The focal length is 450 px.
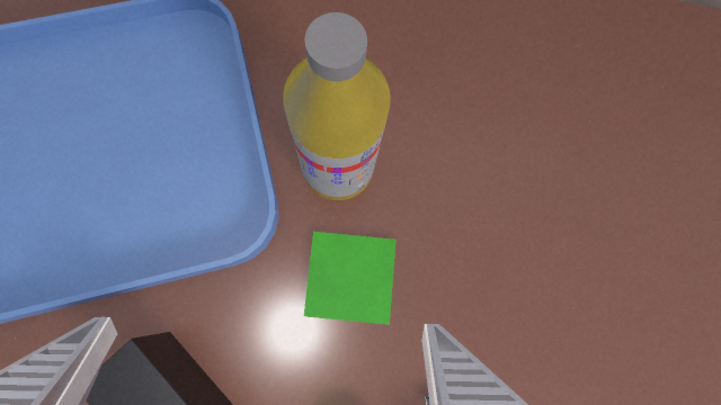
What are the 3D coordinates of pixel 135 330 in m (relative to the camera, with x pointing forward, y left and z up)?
(0.380, 0.189, -0.108)

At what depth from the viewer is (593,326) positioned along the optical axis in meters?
0.398

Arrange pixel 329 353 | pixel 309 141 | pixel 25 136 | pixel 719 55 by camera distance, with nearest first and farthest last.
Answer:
pixel 309 141 → pixel 329 353 → pixel 25 136 → pixel 719 55

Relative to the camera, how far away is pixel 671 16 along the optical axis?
47.0cm

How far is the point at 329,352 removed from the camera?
38.4 cm

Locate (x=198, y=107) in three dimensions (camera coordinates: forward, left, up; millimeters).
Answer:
(422, 151, 89)

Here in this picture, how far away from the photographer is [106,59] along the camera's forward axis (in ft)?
1.405

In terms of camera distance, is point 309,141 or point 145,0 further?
point 145,0

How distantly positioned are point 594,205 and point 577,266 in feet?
0.199

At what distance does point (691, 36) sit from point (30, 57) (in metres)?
0.652

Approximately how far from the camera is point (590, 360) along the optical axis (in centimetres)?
39.2

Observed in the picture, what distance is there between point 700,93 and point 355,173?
0.373 m

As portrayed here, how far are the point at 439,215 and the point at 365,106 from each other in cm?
18.6

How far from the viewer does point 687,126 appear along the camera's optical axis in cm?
44.3

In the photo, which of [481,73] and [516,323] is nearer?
[516,323]

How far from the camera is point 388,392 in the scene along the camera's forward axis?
0.379m

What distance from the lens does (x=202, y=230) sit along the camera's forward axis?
0.398m
